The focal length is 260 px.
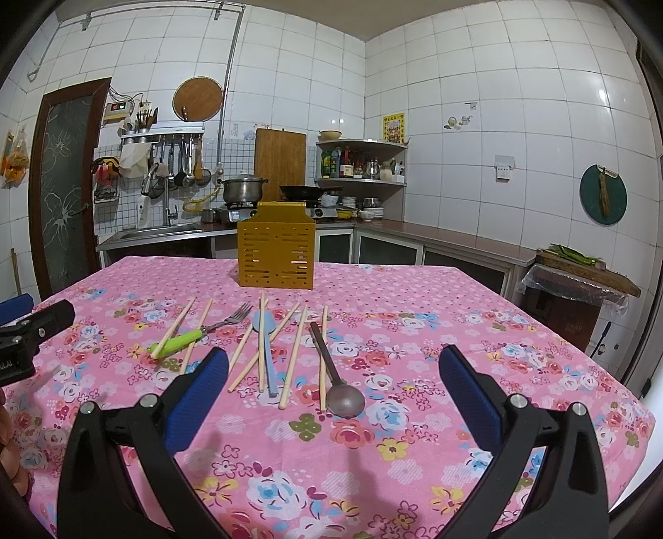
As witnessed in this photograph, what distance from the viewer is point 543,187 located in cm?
107.3

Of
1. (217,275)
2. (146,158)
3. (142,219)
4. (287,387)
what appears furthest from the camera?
(142,219)

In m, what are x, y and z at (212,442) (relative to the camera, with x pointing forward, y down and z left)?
(0.154, 0.135, 0.095)

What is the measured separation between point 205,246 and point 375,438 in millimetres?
1264

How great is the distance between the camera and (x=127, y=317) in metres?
0.310

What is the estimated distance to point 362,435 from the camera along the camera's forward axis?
181 millimetres

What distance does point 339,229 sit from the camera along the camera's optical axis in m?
1.601

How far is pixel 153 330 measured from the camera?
0.965 ft

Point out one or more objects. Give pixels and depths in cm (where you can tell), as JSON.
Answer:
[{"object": "light blue spoon", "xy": [267, 329], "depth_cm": 33.3}, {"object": "slotted yellow utensil holder", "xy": [276, 257], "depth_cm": 48.3}, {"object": "grey metal spoon", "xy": [338, 390], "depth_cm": 23.0}, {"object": "chopping block", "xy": [580, 274]}, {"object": "green handle", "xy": [195, 334], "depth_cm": 28.7}]

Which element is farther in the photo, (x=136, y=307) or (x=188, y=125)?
(x=188, y=125)

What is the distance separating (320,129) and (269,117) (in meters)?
0.477

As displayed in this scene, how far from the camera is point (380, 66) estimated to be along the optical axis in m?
1.841

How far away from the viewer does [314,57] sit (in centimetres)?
167.7

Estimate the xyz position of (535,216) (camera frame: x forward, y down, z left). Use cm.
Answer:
(115.8, -34.0, -123.0)

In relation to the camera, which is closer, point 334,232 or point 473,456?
point 473,456

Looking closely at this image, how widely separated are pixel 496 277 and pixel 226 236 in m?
1.320

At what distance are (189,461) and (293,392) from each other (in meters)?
0.124

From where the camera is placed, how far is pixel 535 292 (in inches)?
42.55
